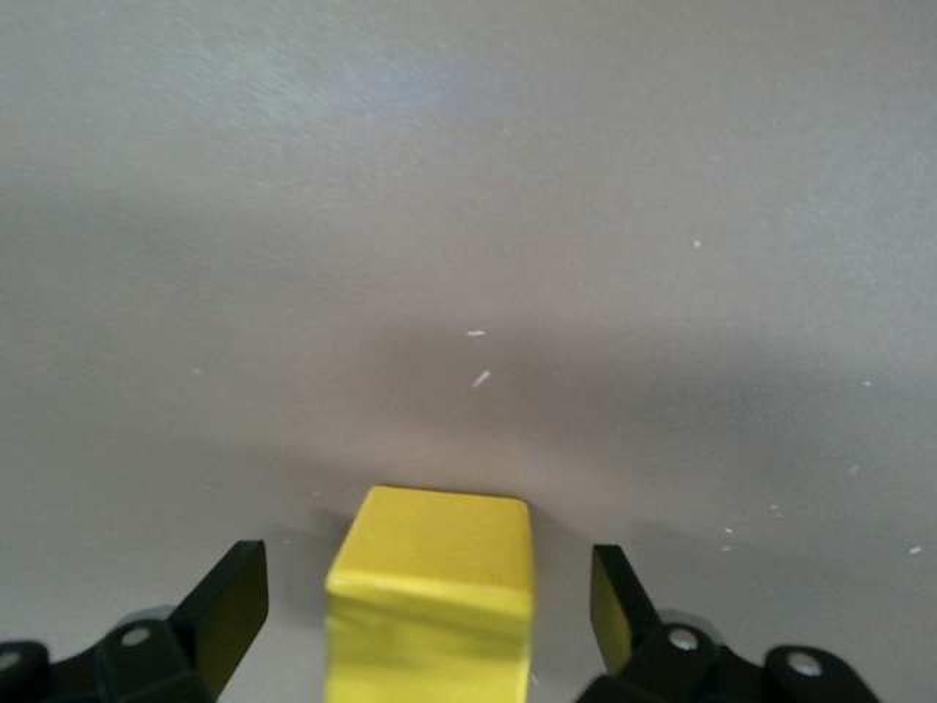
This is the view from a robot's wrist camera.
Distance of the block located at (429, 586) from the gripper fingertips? 30 millimeters.
